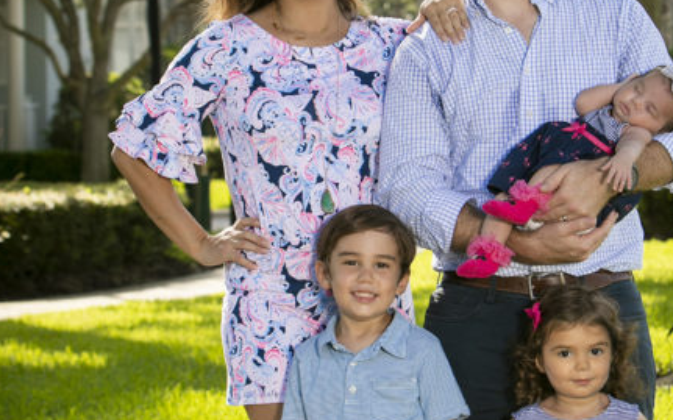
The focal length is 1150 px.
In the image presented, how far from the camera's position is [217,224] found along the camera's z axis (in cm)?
1864

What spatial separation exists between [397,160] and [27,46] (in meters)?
26.3

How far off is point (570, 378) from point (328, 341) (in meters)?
0.68

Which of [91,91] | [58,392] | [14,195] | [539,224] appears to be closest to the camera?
[539,224]

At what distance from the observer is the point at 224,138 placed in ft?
11.5

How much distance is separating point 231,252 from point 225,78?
51 centimetres

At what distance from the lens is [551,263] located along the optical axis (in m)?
3.04

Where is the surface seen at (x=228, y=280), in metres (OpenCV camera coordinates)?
(-0.33, 0.21, 3.53)

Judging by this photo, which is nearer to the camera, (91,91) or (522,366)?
(522,366)

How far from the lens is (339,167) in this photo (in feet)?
11.1

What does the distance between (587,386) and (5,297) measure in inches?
407

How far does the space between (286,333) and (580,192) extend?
98cm

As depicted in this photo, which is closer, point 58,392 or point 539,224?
point 539,224

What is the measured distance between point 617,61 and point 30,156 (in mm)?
22387

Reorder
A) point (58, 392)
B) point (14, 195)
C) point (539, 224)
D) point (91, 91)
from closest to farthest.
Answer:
point (539, 224)
point (58, 392)
point (14, 195)
point (91, 91)

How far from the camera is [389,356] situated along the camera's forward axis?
10.5ft

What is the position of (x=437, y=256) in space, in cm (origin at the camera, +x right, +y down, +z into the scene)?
(29, 14, 333)

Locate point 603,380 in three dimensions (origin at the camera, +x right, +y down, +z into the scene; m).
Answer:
(0.75, 0.48, 3.20)

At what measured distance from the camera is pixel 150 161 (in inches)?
135

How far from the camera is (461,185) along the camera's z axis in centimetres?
325

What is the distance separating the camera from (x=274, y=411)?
135 inches

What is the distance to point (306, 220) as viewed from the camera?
134 inches

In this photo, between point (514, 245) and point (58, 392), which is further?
point (58, 392)
